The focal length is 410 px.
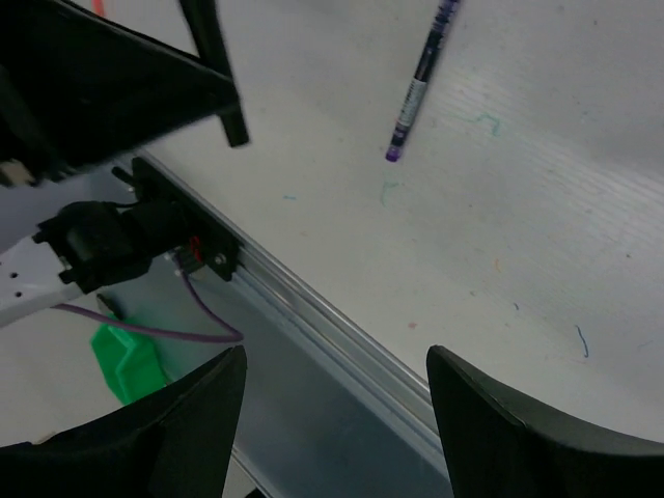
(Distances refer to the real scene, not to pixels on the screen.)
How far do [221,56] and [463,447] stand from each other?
0.592 ft

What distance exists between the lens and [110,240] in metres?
0.406

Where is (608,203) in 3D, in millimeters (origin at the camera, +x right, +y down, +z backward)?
(145, -28, -217)

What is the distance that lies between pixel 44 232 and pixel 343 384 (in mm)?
337

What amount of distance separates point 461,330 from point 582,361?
3.35 inches

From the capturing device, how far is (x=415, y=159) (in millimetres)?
280

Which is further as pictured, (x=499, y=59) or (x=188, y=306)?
(x=188, y=306)

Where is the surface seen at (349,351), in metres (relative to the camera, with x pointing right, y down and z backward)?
(0.009, 0.099, -0.422)

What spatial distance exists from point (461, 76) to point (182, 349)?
2.259ft

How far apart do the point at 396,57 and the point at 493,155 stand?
3.40 inches

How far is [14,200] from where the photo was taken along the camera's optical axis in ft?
2.119

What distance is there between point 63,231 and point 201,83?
29.9cm

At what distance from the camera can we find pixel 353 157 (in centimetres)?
31.3

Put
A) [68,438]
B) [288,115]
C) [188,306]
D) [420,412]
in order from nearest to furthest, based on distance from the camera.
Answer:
[68,438]
[288,115]
[420,412]
[188,306]

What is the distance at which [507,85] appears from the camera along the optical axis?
223 millimetres

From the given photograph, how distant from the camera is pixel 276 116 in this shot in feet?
1.131

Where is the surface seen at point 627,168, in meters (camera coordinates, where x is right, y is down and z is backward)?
(0.146, -0.044, -0.205)

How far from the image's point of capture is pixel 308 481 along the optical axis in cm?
65.3

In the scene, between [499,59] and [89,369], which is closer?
[499,59]

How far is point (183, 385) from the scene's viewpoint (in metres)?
0.101

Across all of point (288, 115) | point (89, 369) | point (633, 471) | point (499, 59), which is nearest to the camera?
point (633, 471)

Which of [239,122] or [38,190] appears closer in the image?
[239,122]

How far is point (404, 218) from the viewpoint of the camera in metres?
0.308
